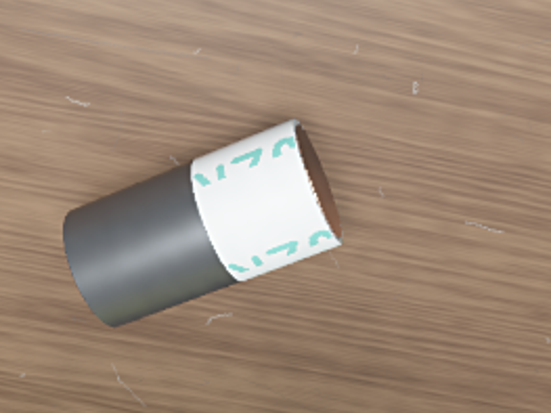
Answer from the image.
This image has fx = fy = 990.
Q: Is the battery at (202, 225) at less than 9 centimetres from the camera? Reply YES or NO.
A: NO
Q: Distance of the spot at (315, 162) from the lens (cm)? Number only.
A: 19.8
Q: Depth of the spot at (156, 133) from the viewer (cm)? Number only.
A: 20.4
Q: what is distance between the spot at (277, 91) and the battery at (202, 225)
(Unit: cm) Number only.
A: 3.3
